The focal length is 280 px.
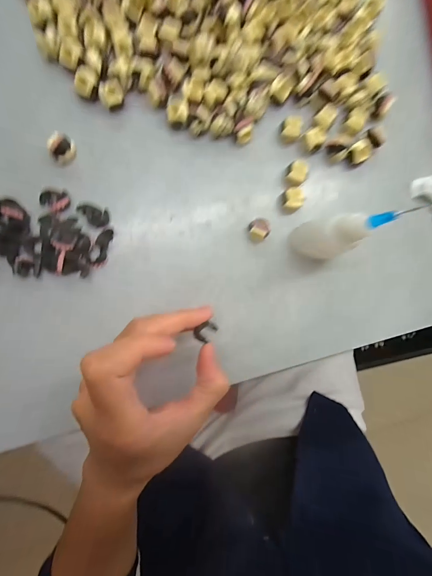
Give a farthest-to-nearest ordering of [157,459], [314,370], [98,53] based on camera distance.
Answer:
[314,370] → [98,53] → [157,459]

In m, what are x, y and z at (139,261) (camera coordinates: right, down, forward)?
(-0.057, -0.020, 0.212)

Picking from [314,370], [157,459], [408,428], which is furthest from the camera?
[408,428]

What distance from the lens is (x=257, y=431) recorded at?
367 millimetres

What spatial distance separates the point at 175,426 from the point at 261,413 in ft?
0.817

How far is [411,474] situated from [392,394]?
0.267 meters

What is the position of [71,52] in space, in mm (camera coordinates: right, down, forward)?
(-97, -158, 191)

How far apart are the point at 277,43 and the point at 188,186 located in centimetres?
12.0

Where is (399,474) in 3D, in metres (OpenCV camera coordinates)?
(0.670, 0.680, 1.037)

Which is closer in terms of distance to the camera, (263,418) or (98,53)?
(98,53)

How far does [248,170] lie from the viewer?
0.221 meters

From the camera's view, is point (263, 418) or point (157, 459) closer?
point (157, 459)

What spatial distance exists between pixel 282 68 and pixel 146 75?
9.7cm

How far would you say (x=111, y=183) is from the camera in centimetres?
20.7

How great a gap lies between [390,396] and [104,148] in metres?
1.303

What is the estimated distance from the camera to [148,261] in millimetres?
214

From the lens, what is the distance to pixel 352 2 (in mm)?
214

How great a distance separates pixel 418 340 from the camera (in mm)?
960

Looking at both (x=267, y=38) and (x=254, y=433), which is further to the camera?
(x=254, y=433)

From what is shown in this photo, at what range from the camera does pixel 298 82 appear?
20.8 cm

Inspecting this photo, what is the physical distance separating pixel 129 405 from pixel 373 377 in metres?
1.261

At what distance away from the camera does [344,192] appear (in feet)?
0.751

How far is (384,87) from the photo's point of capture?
0.704ft
